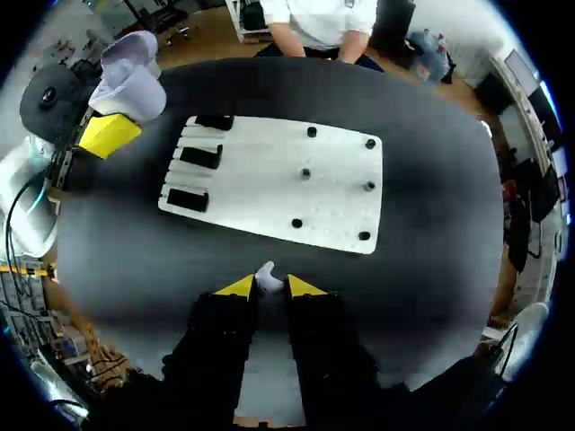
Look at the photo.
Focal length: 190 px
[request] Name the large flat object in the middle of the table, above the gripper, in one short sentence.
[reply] It is a white board with three slots along its left side and small black pegs on it.
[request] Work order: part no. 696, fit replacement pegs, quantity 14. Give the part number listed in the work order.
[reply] Part no. 696
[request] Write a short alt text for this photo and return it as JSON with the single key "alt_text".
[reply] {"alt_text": "Wide-angle view from a gripper over a dark table holding a white board with black pieces, with a person seated on the far side."}
[request] Determine whether the point at (269, 211) is positioned at a distance of less than 9.7 cm from the camera. Write 1 for yes and 0 for no.
[reply] 0
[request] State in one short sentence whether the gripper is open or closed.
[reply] The gripper looks nearly closed, with its yellow-tipped fingers close around a small pale object.
[request] I'd like the distance from the camera to the surface at (352, 266).
[reply] 21 cm
